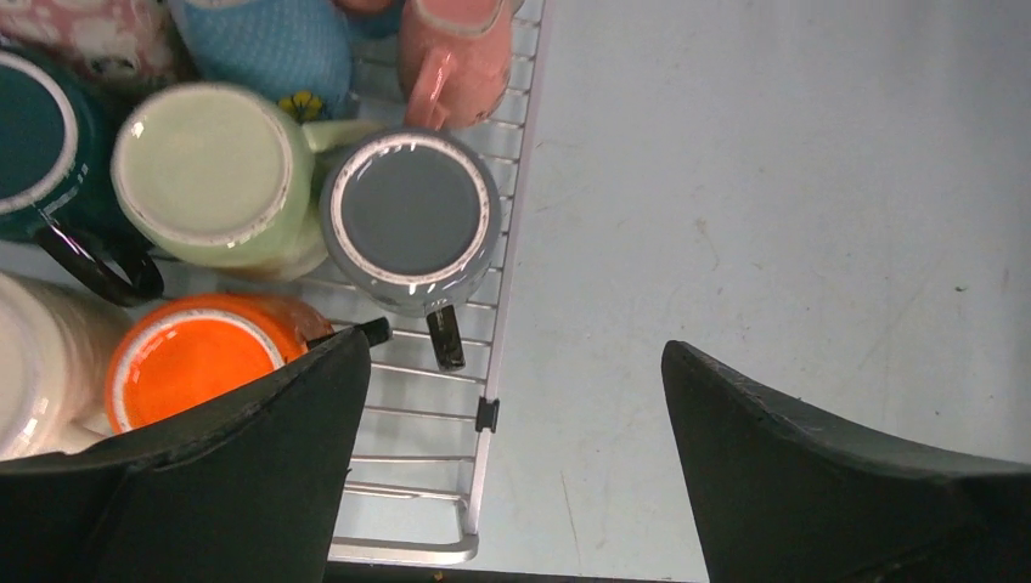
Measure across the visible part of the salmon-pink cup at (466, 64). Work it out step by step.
Physical size ≈ 6.0 cm
Opposite edges: (399, 64), (508, 64)
Size in the image = 508 − 399 = 109 px
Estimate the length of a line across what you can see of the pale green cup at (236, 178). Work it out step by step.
Physical size ≈ 7.9 cm
Opposite edges: (213, 267), (259, 96)
Size in the image = √((259 − 213)² + (267 − 96)²) = 177 px
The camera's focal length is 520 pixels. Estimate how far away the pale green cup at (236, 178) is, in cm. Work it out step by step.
Distance from the camera = focal length × physical size ÷ size in the image = 520 × 7.9 ÷ 177 = 23.2 cm
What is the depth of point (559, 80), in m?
0.391
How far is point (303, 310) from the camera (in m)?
0.281
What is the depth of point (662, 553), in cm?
38.3
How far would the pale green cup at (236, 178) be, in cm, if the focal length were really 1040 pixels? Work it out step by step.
Distance from the camera = focal length × physical size ÷ size in the image = 1040 × 7.9 ÷ 177 = 46.4 cm
